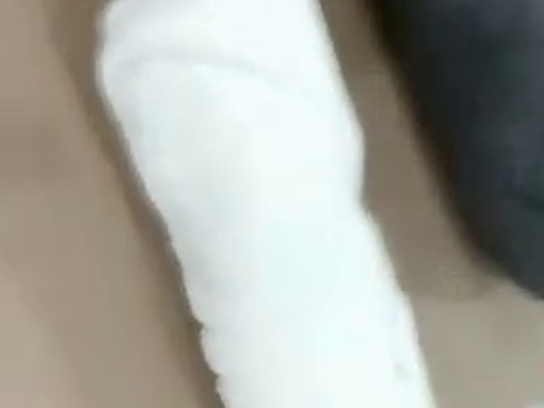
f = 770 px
The distance from the camera to the white towel near (264, 217) is 26.3 cm.
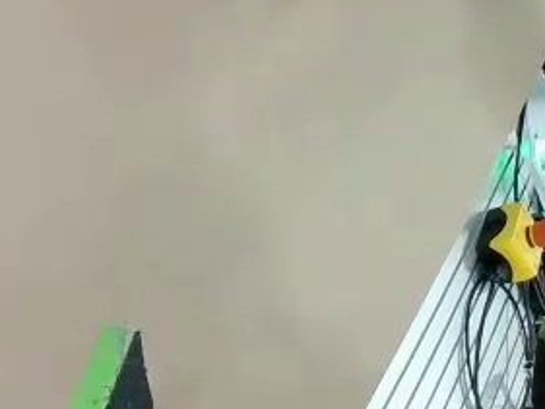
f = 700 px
The distance from the camera to pixel (363, 262) is 43.8 cm.
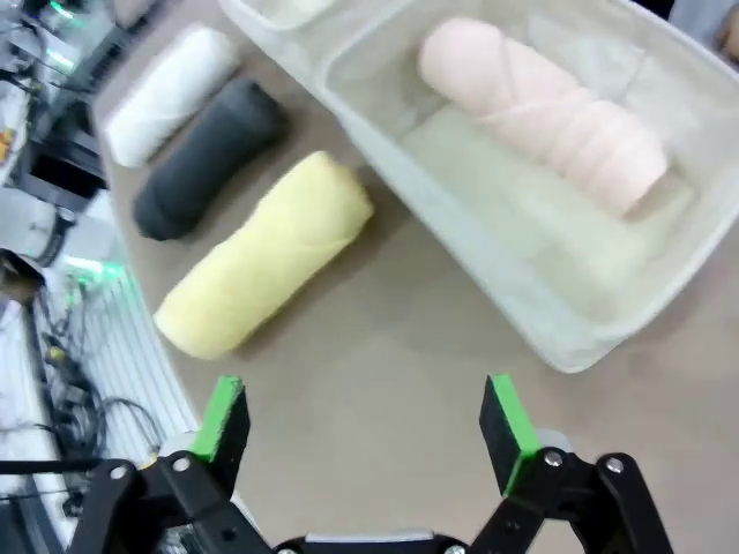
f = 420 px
The distance from the camera to pixel (373, 466) is 33.0 cm.
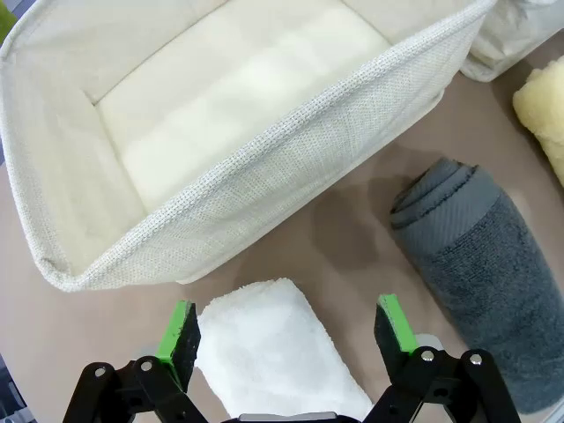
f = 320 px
The distance from the camera to the white rolled cloth towel near (265, 357) is 16.5 cm.
